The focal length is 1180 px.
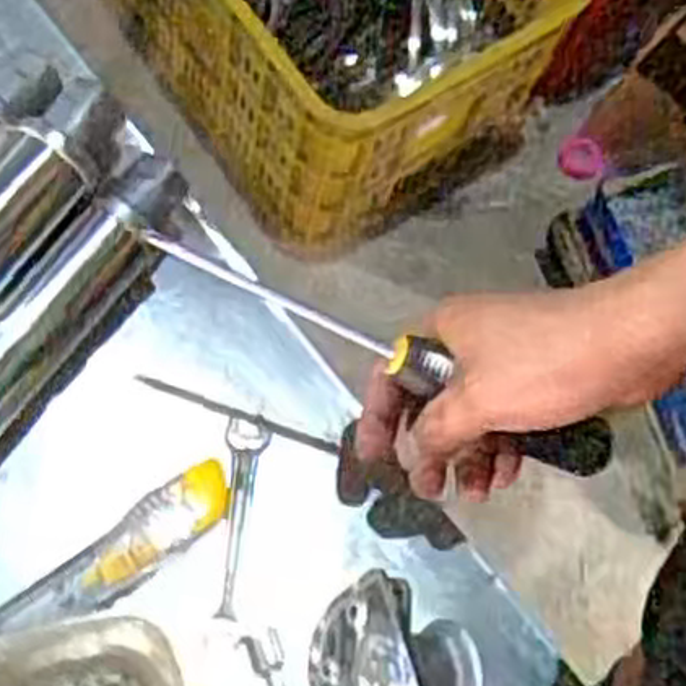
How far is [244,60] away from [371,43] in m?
0.19

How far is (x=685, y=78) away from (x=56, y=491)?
1.09 metres

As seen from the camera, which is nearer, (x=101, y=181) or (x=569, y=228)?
(x=101, y=181)

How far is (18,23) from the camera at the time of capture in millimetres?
677

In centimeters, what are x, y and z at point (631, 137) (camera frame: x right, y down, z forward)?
(36.2, -26.2, 152.7)

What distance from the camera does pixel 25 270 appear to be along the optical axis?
0.56 meters

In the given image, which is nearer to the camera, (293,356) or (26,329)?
(26,329)

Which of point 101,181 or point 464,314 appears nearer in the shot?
point 464,314

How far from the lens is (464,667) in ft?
1.84

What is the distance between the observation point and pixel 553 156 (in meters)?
1.54

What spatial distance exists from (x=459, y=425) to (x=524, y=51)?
88.5cm

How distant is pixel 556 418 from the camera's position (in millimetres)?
505

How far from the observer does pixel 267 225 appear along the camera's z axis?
151.9 cm

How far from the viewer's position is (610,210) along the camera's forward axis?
1.42 metres

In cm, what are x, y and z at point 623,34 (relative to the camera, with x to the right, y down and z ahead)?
(32.7, -36.2, 140.2)

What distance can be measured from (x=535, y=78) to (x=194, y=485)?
0.97 meters

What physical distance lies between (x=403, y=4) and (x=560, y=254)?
365mm

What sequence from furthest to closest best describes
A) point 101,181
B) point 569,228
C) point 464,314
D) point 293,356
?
point 569,228 > point 293,356 > point 101,181 > point 464,314

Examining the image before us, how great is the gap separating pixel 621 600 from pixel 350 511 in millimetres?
832

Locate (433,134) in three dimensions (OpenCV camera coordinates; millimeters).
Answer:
(105, -245, 1384)

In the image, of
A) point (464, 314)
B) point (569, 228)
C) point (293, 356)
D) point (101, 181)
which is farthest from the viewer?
point (569, 228)

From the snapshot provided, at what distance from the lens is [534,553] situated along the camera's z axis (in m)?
1.37

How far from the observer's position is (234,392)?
63.7cm
